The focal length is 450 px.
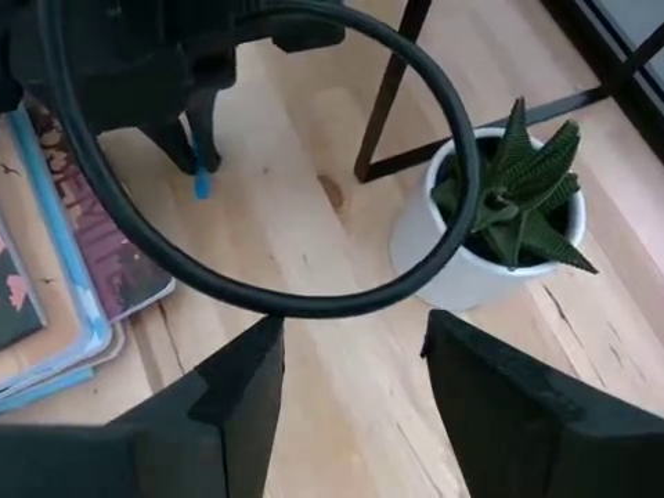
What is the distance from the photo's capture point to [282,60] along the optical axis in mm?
309

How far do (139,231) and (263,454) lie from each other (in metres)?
0.051

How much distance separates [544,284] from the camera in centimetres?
27.7

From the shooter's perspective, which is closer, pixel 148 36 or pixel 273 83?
pixel 148 36

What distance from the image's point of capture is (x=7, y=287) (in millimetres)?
192

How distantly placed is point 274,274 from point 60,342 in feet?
0.368

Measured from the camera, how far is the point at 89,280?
218 millimetres

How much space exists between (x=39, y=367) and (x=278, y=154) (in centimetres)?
17.4

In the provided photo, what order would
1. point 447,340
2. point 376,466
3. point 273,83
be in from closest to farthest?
point 447,340 → point 376,466 → point 273,83

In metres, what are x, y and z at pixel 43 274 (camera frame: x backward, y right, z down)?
(-0.201, -0.135, 0.012)

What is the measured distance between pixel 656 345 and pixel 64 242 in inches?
13.27

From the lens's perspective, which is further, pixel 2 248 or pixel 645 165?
pixel 645 165

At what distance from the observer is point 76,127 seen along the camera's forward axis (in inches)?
3.50

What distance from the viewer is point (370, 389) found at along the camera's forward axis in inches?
9.53

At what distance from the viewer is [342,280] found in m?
0.261

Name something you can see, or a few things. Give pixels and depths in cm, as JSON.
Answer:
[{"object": "small potted succulent", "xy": [506, 201], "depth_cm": 18.8}]

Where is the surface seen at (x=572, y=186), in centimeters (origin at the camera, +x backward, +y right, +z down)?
(-20.6, 10.8, -2.8)

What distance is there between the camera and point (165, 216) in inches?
10.24
